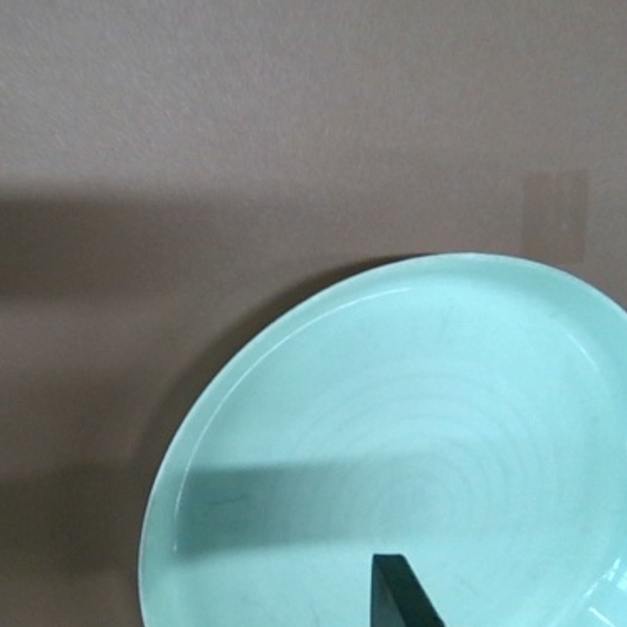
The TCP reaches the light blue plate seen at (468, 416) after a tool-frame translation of 9.2 cm to the right, 2.7 cm up and 5.4 cm forward.
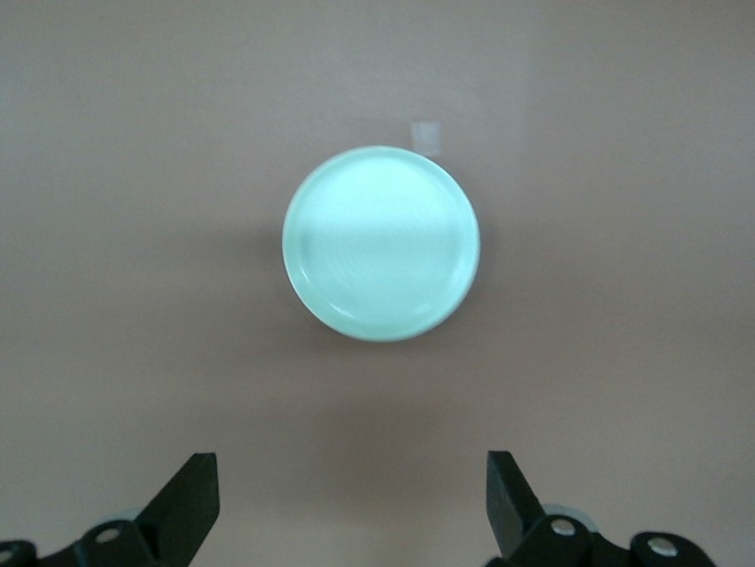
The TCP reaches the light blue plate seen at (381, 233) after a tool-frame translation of 1.0 cm to the right, 9.1 cm up and 29.1 cm forward.
